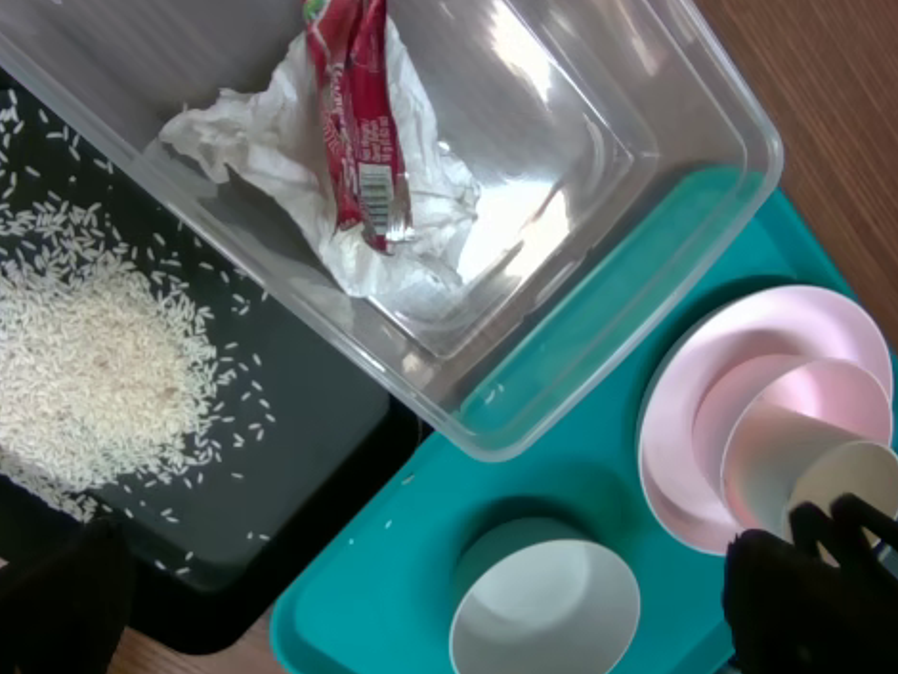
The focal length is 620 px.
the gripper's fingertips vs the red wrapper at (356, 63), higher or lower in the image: Lower.
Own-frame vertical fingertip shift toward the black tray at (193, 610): Down.
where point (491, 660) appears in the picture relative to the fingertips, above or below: Below.
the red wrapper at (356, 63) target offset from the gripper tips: Left by 3.3 centimetres, up by 5.9 centimetres, forward by 22.1 centimetres.
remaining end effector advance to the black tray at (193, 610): 18.0 centimetres.
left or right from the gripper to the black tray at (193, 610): Left.
